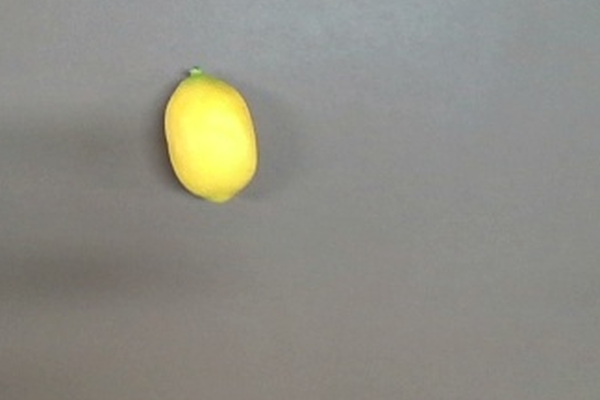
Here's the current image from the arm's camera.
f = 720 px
**Whats the length of the lemon seen at (206, 121)**
My estimate is 0.091 m.

**Could a parallel gripper set to 0.03 m close around the lemon seen at (206, 121)? Yes or no?**
No.

